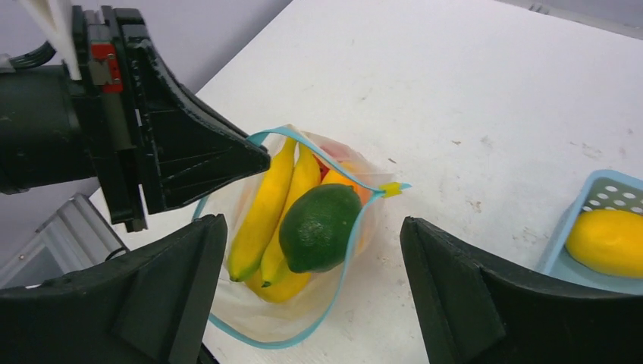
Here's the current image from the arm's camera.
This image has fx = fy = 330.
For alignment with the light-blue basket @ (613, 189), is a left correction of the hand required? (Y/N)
N
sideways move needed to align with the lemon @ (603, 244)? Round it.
It's 28 cm to the right.
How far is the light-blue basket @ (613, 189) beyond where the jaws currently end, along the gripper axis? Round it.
About 12 cm along the axis.
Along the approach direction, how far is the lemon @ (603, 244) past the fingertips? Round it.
Close to 7 cm.
